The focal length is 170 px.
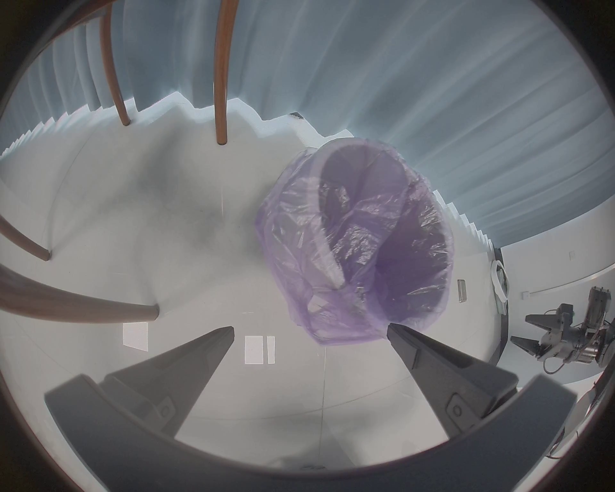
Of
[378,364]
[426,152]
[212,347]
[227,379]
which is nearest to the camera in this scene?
[212,347]

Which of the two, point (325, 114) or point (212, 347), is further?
point (325, 114)

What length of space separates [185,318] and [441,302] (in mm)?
407

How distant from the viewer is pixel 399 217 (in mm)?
235

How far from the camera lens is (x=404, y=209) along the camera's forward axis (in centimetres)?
23.0

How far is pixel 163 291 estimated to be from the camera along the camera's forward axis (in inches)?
9.64

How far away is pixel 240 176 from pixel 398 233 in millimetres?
369

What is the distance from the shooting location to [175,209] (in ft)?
0.957

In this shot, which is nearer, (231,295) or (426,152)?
(231,295)

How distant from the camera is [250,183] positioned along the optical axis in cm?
37.6

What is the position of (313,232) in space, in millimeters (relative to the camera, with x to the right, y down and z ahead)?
(3, -10, 113)

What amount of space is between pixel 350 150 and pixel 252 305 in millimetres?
307

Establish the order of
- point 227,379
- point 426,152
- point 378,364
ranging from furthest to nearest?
point 426,152 > point 378,364 > point 227,379

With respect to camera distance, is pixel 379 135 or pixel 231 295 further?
pixel 379 135

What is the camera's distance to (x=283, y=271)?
12.8cm

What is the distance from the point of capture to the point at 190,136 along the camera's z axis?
34.4cm

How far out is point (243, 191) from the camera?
363mm

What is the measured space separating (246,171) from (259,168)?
3.6cm

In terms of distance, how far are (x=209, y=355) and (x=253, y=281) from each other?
0.851 feet

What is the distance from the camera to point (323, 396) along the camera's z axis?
0.964 ft

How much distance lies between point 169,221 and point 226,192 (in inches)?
5.51

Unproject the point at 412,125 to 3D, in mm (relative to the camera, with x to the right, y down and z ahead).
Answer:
(387, -452, 467)

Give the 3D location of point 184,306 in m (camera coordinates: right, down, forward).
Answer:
(-0.232, 0.111, 0.255)
